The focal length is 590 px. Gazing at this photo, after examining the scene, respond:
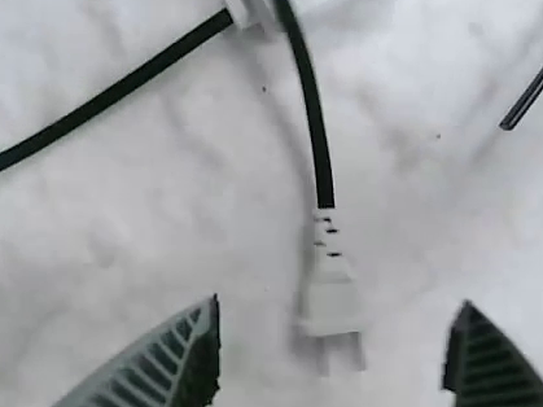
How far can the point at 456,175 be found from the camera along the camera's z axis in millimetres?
178

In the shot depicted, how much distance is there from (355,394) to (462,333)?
0.083 metres

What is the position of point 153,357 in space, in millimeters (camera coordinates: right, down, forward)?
(-22, 28, 108)

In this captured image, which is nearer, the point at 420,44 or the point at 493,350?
the point at 493,350

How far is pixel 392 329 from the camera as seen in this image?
0.185 meters

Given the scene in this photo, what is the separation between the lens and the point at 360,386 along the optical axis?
0.188 metres

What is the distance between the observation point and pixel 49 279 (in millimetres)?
176

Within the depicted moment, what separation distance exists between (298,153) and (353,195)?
21mm

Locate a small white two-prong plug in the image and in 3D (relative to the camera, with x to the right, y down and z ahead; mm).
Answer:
(332,309), at (19, 32, 182)

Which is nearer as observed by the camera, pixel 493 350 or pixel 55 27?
pixel 493 350

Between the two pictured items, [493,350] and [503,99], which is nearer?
[493,350]

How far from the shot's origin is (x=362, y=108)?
0.172 meters

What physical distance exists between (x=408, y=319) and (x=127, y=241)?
0.293ft

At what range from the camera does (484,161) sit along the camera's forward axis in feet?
0.582

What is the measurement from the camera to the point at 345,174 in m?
0.175

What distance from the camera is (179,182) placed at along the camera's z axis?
0.567ft

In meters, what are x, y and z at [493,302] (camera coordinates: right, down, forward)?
(0.068, 0.030, 0.186)
